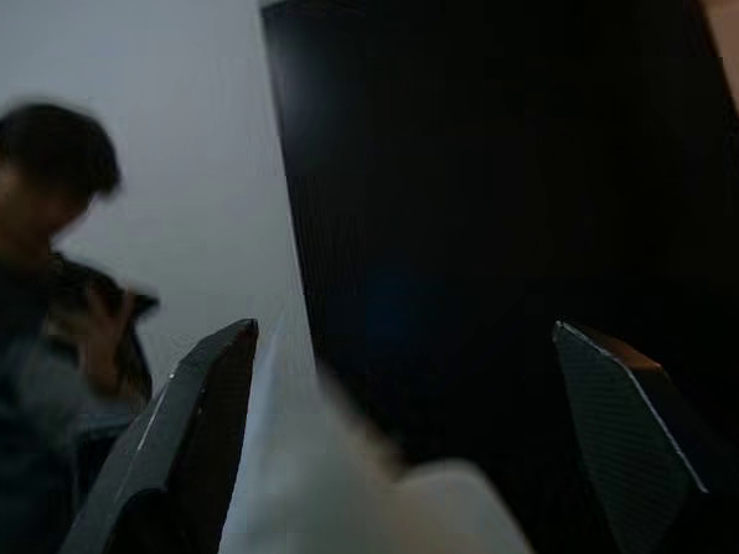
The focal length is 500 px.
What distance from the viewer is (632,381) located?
81mm

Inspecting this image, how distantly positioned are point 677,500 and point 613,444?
0.016 m

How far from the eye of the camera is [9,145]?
2.607 feet

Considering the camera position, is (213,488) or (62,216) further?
(62,216)

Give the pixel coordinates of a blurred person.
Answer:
(44, 351)

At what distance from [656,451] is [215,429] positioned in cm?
6.6

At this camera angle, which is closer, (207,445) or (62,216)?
(207,445)

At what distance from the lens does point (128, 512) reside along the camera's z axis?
6.3 centimetres

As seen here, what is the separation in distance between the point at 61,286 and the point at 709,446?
1006 millimetres

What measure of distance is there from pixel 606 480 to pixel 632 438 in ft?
0.038

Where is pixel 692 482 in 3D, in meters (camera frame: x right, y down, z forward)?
(0.042, 0.027, 0.066)

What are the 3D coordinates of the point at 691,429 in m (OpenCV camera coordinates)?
(0.046, 0.022, 0.072)

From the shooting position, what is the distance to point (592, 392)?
93mm

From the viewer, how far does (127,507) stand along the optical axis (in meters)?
0.063

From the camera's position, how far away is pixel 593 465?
0.298 ft

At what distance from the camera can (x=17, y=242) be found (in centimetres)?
85.5

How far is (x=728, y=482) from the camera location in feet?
0.210
